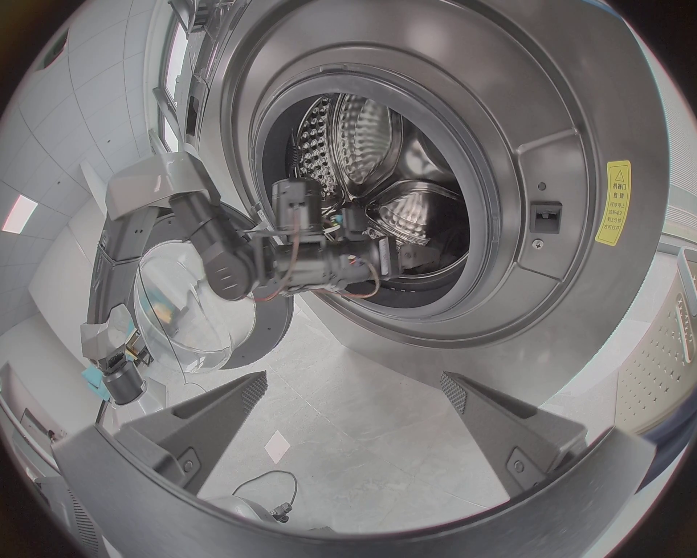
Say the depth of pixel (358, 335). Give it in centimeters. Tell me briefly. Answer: It's roughly 46.4 centimetres from the lens.
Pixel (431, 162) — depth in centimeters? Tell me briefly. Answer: That's 33.8 centimetres.
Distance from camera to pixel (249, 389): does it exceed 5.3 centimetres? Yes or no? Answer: yes
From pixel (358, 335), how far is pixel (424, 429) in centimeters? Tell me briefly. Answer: About 29.8 centimetres.
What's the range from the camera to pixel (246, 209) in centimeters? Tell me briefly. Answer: I'd say 33.5 centimetres.
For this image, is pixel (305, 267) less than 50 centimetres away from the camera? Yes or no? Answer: yes
